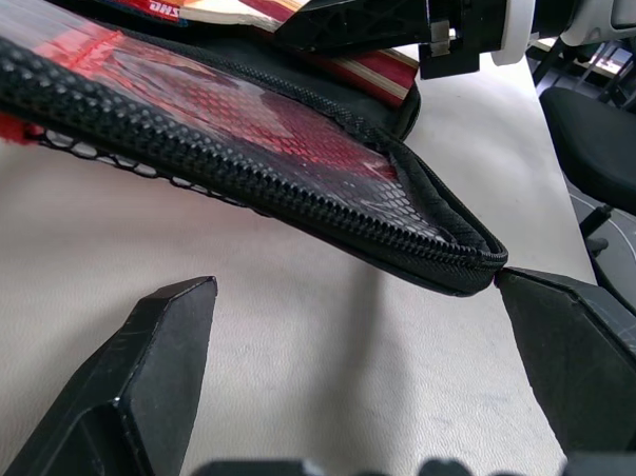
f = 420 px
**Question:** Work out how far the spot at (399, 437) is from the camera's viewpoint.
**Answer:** 106 mm

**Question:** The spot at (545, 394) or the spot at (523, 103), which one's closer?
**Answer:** the spot at (545, 394)

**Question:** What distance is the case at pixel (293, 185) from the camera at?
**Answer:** 73 mm

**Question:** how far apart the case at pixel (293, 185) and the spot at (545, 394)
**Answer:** 65 mm

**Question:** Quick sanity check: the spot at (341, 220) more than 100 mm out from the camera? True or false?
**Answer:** false

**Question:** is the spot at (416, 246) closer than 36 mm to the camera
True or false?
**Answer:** false

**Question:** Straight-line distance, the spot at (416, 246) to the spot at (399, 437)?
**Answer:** 54 mm

